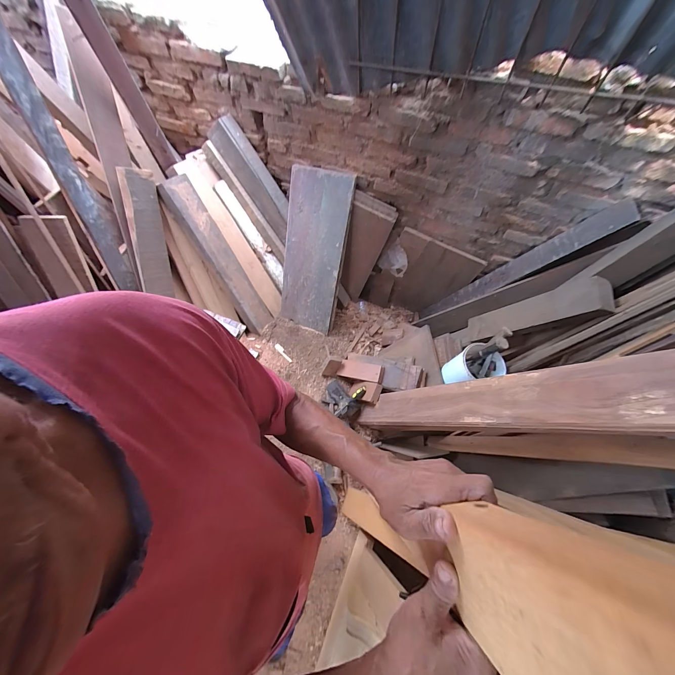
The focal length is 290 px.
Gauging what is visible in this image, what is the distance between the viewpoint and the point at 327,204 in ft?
3.872

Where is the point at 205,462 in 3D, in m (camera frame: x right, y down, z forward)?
(-0.108, 0.102, 0.237)

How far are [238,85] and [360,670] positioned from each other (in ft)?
4.739

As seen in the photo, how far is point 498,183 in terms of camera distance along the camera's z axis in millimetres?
985

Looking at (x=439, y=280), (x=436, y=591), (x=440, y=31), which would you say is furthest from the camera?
(x=439, y=280)

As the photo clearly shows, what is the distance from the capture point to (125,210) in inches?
39.82

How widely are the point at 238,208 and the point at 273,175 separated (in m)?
0.219

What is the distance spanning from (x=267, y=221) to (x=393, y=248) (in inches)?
24.16

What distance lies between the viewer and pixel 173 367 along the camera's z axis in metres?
0.226

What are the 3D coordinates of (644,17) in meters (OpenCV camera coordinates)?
(0.593, -0.616, 0.557)

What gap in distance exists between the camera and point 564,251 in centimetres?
101.5

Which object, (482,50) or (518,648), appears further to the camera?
(482,50)

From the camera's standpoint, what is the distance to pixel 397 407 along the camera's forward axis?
110.3 cm

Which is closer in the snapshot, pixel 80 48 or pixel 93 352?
pixel 93 352

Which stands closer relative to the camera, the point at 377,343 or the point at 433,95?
the point at 433,95

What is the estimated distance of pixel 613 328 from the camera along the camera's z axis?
2.787 ft

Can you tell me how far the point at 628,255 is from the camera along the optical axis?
2.732 ft

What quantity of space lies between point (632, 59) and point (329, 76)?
0.714 meters

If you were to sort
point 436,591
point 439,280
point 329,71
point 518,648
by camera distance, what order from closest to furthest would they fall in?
1. point 518,648
2. point 436,591
3. point 329,71
4. point 439,280

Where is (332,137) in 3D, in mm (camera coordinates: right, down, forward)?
(-20, -745, 1075)

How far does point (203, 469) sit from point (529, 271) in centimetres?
128.4

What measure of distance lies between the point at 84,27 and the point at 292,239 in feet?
2.684

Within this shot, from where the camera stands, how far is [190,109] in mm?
1158
